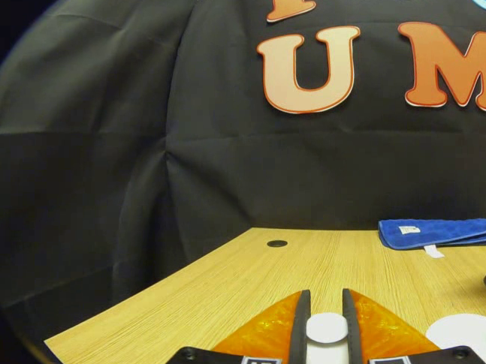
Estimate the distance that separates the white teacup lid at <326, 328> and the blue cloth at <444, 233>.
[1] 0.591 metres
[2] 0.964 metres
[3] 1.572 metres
1
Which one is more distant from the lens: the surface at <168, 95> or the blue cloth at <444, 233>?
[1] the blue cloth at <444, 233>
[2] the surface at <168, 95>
2
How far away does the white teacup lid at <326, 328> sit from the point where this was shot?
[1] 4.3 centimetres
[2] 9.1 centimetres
2
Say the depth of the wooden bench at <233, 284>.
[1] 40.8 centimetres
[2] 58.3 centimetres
1
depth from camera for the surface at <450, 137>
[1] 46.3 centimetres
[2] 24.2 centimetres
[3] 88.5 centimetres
1
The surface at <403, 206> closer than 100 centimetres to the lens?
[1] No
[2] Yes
2
